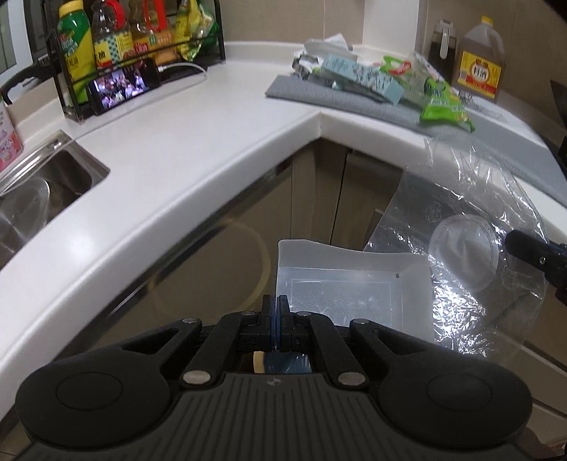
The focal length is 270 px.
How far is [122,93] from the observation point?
0.406m

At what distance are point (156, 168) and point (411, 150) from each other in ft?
0.904

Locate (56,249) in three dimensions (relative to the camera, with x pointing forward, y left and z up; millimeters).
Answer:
(165, 181, -10)

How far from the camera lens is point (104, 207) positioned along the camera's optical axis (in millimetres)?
197

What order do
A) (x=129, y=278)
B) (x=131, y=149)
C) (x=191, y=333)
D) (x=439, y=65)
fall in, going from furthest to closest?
1. (x=439, y=65)
2. (x=131, y=149)
3. (x=129, y=278)
4. (x=191, y=333)

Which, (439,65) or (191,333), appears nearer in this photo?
(191,333)

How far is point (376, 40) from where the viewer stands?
0.533 meters

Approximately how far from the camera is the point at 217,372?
2.46 inches

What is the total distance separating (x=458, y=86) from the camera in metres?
0.493

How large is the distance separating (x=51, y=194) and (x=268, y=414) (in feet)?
1.041

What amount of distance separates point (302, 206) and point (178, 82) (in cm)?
39.9

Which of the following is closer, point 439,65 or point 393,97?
point 393,97

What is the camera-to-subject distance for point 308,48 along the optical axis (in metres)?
0.417

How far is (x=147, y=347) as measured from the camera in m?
0.075

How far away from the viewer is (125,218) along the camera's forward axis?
7.33 inches

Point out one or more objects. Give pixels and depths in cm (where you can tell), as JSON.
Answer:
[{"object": "pale blue box", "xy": [361, 76], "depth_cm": 29.6}, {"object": "bag", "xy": [471, 255]}, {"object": "white L-shaped counter", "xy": [177, 149], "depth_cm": 25.1}, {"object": "steel sink", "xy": [39, 191]}, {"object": "white plastic tray", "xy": [354, 290]}, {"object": "phone", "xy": [124, 83], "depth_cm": 40.0}]

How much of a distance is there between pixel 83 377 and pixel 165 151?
0.245 metres

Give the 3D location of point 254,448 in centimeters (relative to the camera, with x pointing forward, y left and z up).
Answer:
(3.8, 0.4, -3.9)
